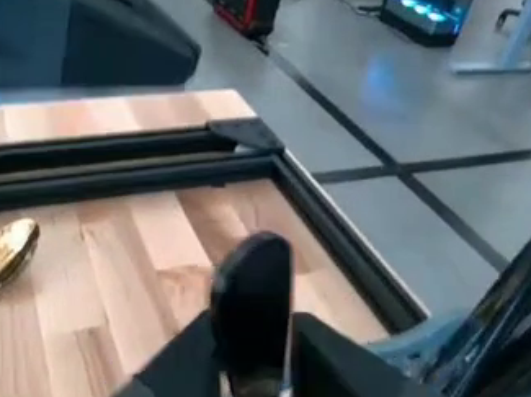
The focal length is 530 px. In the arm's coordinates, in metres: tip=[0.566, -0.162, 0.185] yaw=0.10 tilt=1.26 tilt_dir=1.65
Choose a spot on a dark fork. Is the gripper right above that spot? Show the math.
Dark fork: pixel (254, 306)
Spot straight below the gripper: (258, 334)
Offset right in the picture: about -0.004 m
Offset up in the picture: about -0.007 m, after correcting for the viewing angle (in raw pixels, the point is above the landing spot)
Picture right, in the arm's axes = (cos(yaw), sin(yaw)) = (cos(0.10), sin(0.10)) = (0.995, 0.100)
Picture up, in the arm's axes = (-sin(yaw), cos(yaw)) = (-0.100, 0.995)
Move = offset right * picture right + offset up * picture up = -0.004 * (0.995, 0.100) + (-0.007) * (-0.100, 0.995) = (-0.003, -0.007) m
Target = tip + move = (0.566, -0.162) + (-0.003, -0.007) = (0.563, -0.169) m
Length of the move = sqrt((-0.003)^2 + (-0.007)^2) = 0.008 m
Lined up (within 0.02 m)? 0.008 < 0.02, so yes
